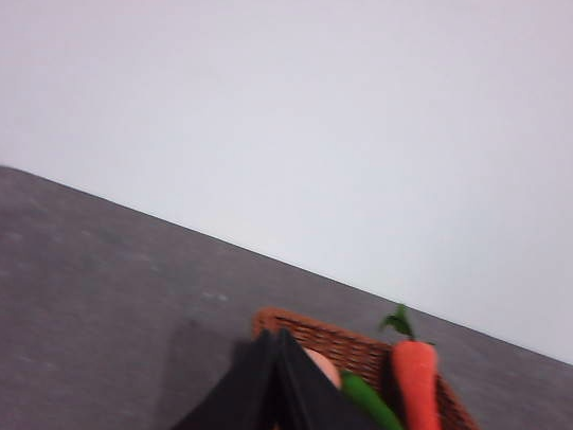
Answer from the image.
Q1. Estimate the true distance between the surface at (553, 178) and the surface at (334, 128).
A1. ~362 mm

Q2. Estimate the true distance between the surface at (172, 352) and the surface at (559, 250).
A2. ~689 mm

Q3. Estimate the true distance between the surface at (200, 224) and the surface at (553, 337).
A3. ~665 mm

Q4. Would you say the surface at (516, 401) lies more than 290 mm from where the camera is? True or false?
A4. true

Q5. Checking: how far is the surface at (200, 224) from my camera right now?
A5. Its depth is about 746 mm.

